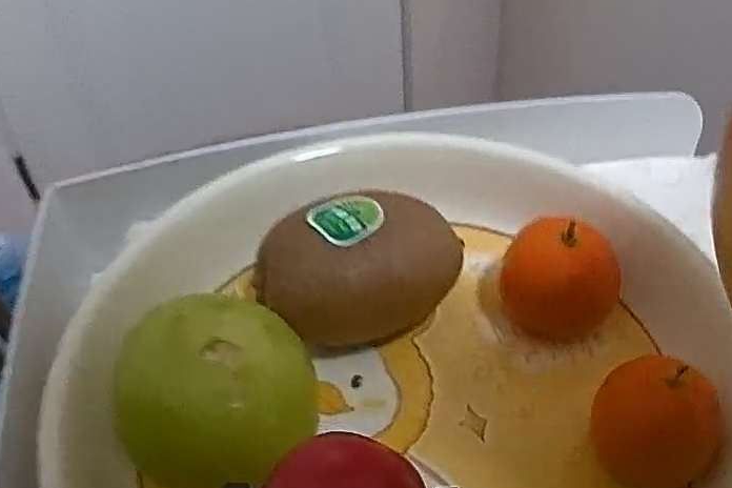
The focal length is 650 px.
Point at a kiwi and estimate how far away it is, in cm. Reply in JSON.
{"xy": [361, 263], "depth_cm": 17.6}
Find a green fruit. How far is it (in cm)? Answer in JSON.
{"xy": [216, 390], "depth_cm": 14.0}
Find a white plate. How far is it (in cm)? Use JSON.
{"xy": [706, 285], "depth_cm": 17.5}
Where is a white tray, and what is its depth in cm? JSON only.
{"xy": [20, 370], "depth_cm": 16.4}
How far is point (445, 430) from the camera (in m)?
0.180
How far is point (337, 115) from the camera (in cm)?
118.4
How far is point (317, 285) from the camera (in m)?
0.176
